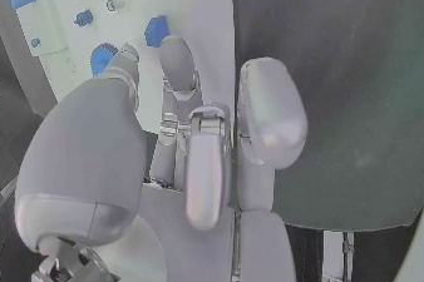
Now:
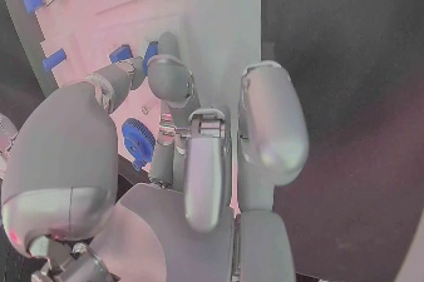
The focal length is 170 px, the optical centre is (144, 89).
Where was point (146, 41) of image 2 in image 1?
out of view
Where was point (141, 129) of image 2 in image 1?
[108, 51]
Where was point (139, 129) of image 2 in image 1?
[107, 51]
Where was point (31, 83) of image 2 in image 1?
[8, 78]
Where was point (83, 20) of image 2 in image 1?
out of view
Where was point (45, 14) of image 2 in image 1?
out of view
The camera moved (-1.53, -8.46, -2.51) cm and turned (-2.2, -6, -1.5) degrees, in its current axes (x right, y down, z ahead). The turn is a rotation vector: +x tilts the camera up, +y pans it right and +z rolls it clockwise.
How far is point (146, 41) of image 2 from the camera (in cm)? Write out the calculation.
In image 1: out of view, so can't triangulate
Estimated depth ≈ 13.9 cm
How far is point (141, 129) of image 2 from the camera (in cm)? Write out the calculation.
In image 1: (108, 51)
Lens distortion: too large to triangulate
Estimated depth ≈ 21.7 cm
